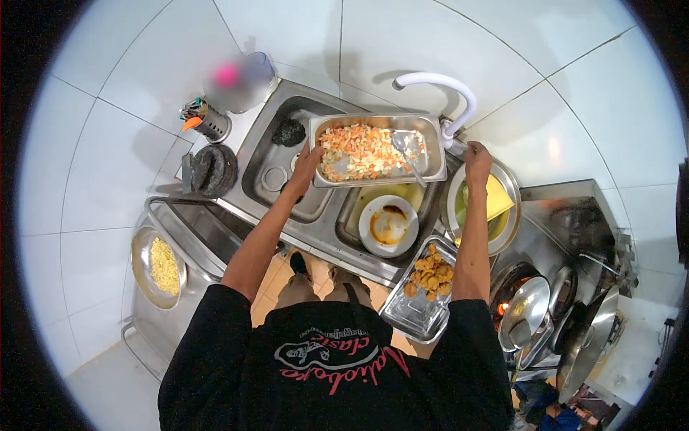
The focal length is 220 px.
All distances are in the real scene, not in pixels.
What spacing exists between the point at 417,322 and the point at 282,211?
618mm

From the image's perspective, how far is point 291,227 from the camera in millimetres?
705

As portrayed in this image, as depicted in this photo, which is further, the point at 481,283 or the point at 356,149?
the point at 356,149

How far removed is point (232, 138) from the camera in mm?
666

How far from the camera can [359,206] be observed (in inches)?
32.99

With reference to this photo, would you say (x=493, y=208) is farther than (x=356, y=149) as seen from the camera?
Yes

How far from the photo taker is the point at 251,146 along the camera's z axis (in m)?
0.680

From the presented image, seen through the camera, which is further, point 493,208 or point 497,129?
point 493,208

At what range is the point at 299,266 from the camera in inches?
54.22

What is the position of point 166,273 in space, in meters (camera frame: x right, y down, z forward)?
(-0.704, 0.218, 0.563)

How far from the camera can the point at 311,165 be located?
1.490ft

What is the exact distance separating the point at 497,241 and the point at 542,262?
45.1cm

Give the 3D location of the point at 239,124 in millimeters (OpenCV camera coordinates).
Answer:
(-423, -324, 664)

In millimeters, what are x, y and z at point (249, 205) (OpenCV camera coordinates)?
(-363, -30, 681)

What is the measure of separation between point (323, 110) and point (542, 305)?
4.146 feet

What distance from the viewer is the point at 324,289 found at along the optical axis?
1384mm

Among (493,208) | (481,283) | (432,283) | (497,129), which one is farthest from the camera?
(432,283)

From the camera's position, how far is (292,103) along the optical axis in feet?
2.571

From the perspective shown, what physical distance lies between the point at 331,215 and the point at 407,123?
1.218ft

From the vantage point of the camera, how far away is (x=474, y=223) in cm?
39.0

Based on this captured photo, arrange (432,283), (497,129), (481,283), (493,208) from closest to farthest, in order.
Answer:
1. (481,283)
2. (497,129)
3. (493,208)
4. (432,283)

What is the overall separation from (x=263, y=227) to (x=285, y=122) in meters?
0.560

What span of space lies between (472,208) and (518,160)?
35.7cm
